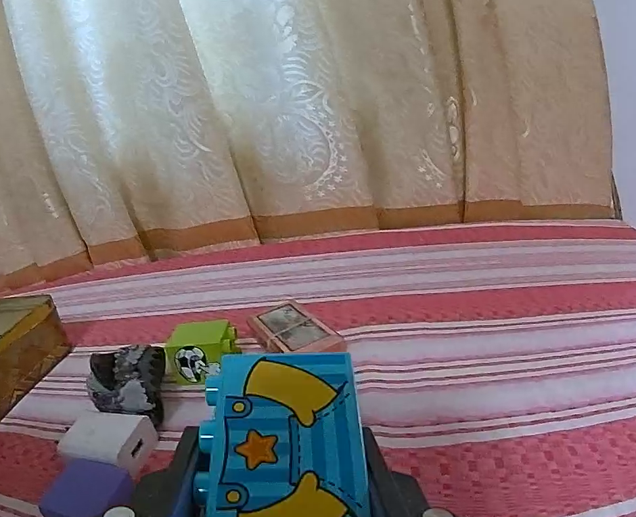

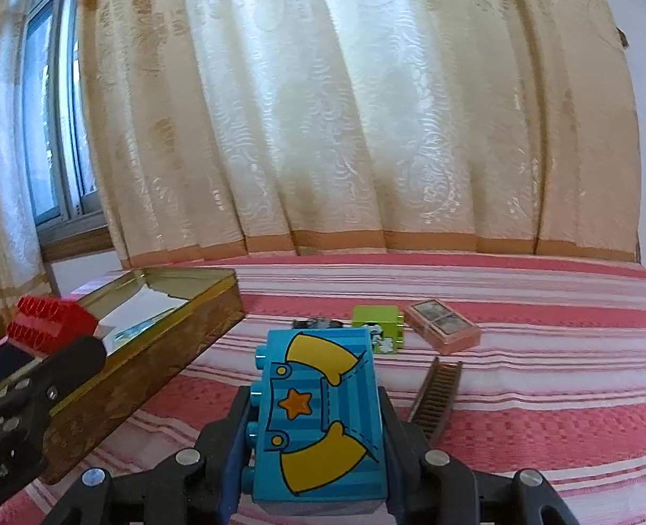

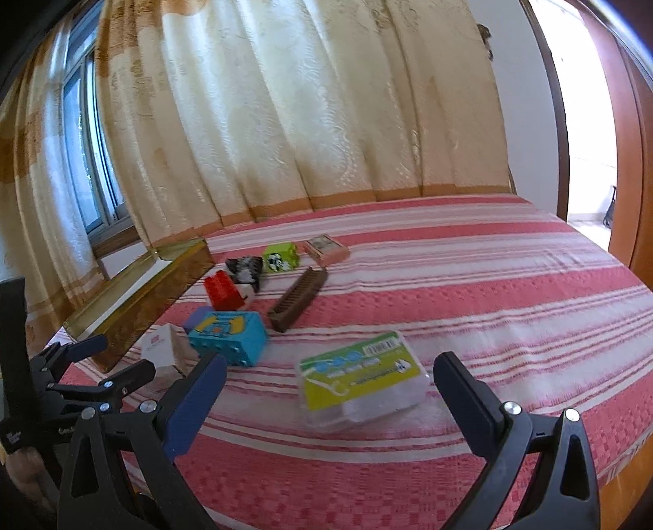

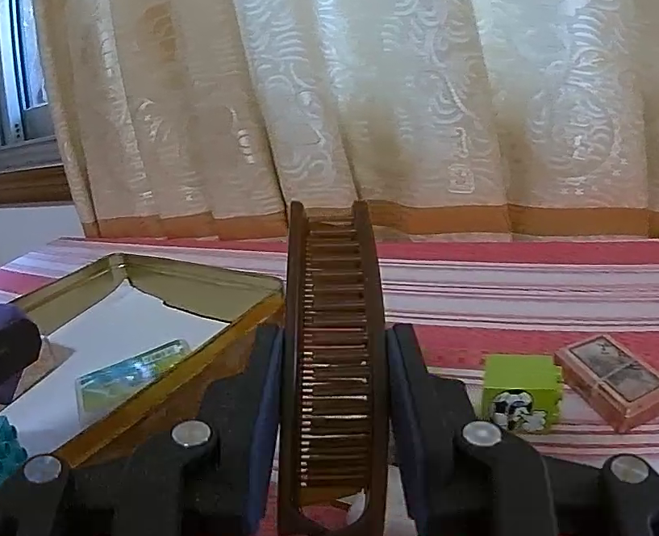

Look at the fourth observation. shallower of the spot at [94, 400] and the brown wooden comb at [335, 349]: the brown wooden comb at [335, 349]
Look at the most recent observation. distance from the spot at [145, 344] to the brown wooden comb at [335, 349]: 11.0 in
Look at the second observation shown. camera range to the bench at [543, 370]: 8.2 in
